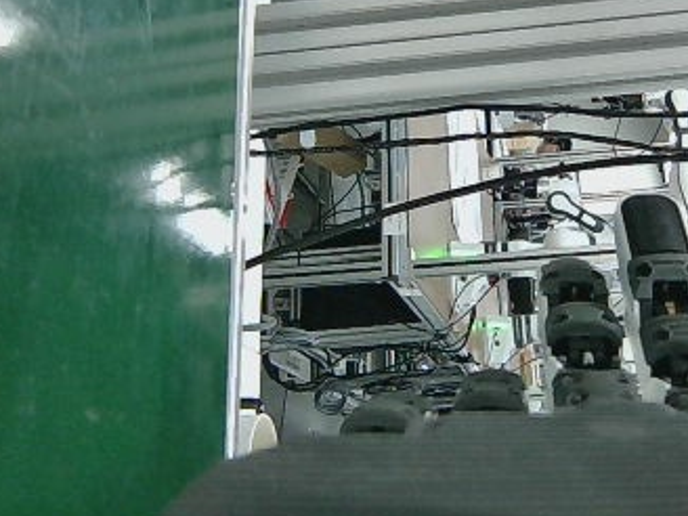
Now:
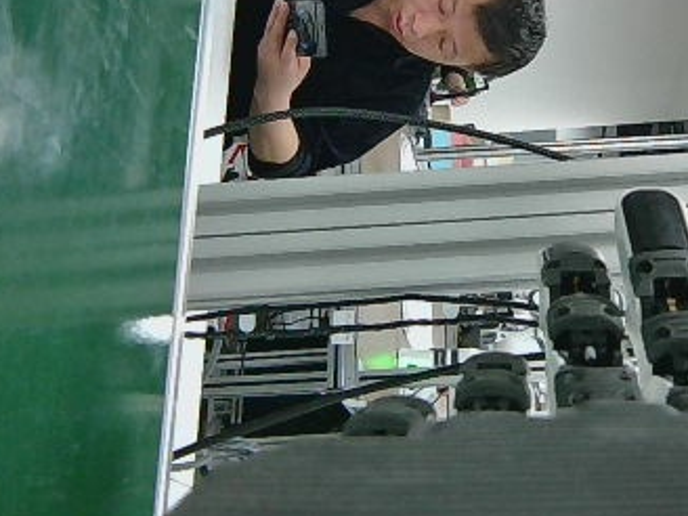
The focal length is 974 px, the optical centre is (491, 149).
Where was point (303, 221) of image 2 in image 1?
[351, 36]
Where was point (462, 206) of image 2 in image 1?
[509, 15]
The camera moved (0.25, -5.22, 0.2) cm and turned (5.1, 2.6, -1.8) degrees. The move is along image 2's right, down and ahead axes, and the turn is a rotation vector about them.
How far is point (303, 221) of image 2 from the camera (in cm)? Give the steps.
In image 1: (351, 36)
Lens distortion: small
With the camera's turn undone = (351, 36) rotated by (-5.1, -2.6, 1.8) degrees = (309, 118)
Disparity in y = 118 − 221 = -103 px
Pixels from centre = 118 − 149 = -31 px
Depth = (focal length × move down − pixels from centre × move ahead) / disparity = (974 × (-5.22) − (-31) × 0.2) / (-103) = (-5084.28 − (-6.2)) / (-103) = -5078.08 / (-103) = 49.3 cm
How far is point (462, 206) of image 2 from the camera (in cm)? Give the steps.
In image 1: (509, 15)
Lens distortion: small
With the camera's turn undone = (509, 15) rotated by (-5.1, -2.6, 1.8) degrees = (468, 102)
Disparity in y = 102 − 206 = -104 px
Pixels from centre = 102 − 149 = -47 px
Depth = (focal length × move down − pixels from centre × move ahead) / disparity = (974 × (-5.22) − (-47) × 0.2) / (-104) = (-5084.28 − (-9.4)) / (-104) = -5074.88 / (-104) = 48.8 cm
